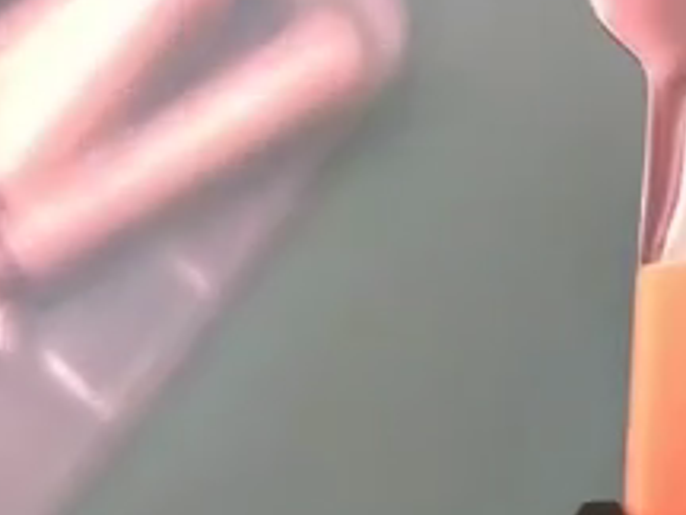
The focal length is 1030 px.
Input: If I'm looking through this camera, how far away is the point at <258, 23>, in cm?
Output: It's about 25.5 cm away.
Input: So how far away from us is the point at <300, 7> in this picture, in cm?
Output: It's 25.3 cm away.
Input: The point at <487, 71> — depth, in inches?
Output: Roughly 9.1 in.
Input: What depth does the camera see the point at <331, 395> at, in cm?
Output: Somewhere near 20.5 cm.
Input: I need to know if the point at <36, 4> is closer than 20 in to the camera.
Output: yep
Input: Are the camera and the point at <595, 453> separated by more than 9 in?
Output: nope
